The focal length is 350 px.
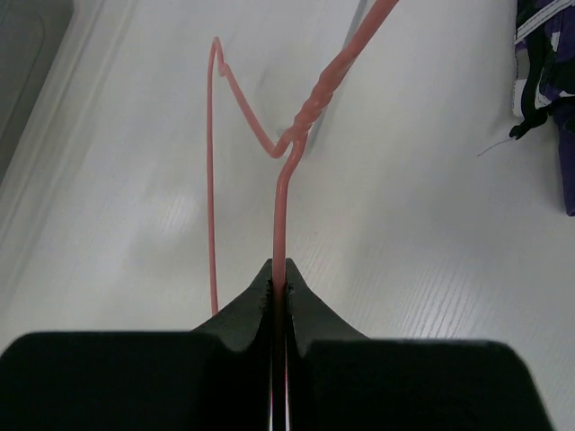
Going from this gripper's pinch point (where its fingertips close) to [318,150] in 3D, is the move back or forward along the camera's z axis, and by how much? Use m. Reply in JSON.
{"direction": "forward", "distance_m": 0.174}

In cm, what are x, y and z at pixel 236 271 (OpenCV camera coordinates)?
(-4.8, 5.0, 33.2)

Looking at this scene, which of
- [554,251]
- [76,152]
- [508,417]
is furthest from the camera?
[76,152]

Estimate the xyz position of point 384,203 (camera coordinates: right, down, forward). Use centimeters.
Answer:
(8.5, -1.3, 30.9)

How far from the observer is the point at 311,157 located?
32.4 cm

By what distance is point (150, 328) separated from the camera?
347 mm

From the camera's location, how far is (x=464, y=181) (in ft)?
0.97

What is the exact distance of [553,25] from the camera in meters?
0.24

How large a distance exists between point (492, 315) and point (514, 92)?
181 mm

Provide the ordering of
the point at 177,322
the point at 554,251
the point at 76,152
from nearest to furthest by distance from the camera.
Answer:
1. the point at 554,251
2. the point at 177,322
3. the point at 76,152

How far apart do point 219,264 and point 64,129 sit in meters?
0.23

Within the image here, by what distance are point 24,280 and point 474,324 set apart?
1.485ft

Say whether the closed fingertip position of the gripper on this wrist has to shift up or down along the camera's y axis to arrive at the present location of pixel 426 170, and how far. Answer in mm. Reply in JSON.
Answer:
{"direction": "up", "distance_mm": 62}

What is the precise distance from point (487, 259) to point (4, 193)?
0.50m

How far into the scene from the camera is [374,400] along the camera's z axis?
0.099 ft

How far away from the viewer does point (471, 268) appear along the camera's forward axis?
0.29 meters

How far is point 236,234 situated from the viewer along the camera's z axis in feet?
1.10

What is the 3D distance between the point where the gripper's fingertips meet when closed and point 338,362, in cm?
11.7

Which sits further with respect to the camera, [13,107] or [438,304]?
[13,107]

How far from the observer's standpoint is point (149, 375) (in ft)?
0.10

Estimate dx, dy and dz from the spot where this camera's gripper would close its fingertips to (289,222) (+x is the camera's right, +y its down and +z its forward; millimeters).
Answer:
(6, -17, 176)

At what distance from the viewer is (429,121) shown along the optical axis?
305mm

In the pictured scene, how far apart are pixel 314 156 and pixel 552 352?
9.93 inches

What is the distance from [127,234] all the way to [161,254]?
4.4cm

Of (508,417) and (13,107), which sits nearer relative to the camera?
(508,417)

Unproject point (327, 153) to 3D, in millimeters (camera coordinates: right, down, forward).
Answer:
(37, -59, 321)
